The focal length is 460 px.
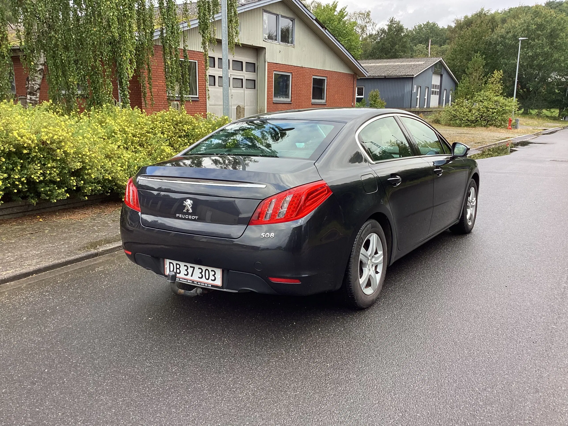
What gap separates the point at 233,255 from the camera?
2.97m

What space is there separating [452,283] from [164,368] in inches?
108

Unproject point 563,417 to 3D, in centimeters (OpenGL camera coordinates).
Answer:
(145, -106, -240)

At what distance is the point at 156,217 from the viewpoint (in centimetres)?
327

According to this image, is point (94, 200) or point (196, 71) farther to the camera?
point (196, 71)

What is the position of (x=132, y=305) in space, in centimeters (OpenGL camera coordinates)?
(-124, -76, -378)

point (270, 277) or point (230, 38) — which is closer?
point (270, 277)

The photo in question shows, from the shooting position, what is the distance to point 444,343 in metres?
3.18

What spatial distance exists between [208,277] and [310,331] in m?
0.84

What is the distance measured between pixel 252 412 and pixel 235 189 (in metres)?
1.34

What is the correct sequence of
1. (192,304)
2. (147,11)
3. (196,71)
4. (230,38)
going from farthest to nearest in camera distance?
(196,71), (230,38), (147,11), (192,304)

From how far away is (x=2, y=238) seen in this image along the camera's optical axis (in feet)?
17.5

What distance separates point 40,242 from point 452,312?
14.5ft

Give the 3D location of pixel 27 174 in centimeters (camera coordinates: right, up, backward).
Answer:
(-316, 47, -570)

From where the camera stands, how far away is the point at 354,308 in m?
3.61

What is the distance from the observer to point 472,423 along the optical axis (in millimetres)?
2354

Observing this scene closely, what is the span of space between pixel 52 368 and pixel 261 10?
1929 cm

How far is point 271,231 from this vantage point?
2.91m

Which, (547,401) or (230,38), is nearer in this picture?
(547,401)

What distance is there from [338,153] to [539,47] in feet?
195

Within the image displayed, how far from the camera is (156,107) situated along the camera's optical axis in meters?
15.7

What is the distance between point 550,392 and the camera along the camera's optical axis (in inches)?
103

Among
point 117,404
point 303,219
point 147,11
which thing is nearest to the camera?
point 117,404
